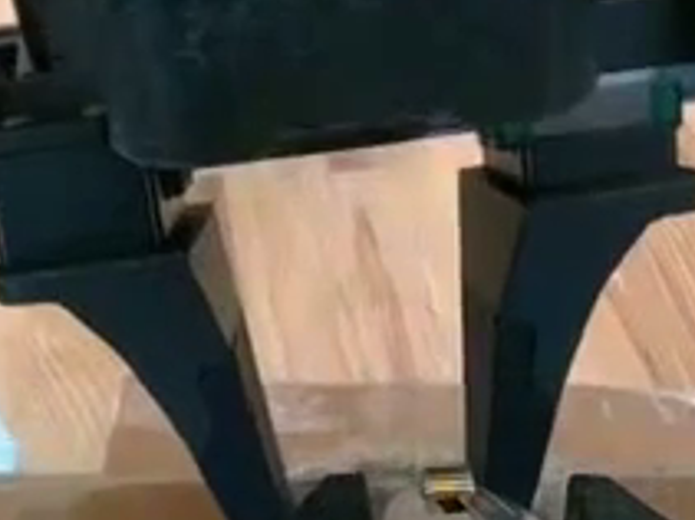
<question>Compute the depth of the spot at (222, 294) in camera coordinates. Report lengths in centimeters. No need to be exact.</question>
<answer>Approximately 17 cm.</answer>
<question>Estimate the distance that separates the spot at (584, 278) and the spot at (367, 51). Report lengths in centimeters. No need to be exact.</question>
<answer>Approximately 8 cm.</answer>
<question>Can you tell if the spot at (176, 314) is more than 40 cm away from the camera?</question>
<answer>No.</answer>
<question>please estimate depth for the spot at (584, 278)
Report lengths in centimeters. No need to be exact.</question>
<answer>Approximately 17 cm.</answer>
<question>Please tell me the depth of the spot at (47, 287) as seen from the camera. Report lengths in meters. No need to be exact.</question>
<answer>Approximately 0.16 m.</answer>
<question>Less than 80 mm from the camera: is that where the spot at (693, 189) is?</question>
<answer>No.</answer>
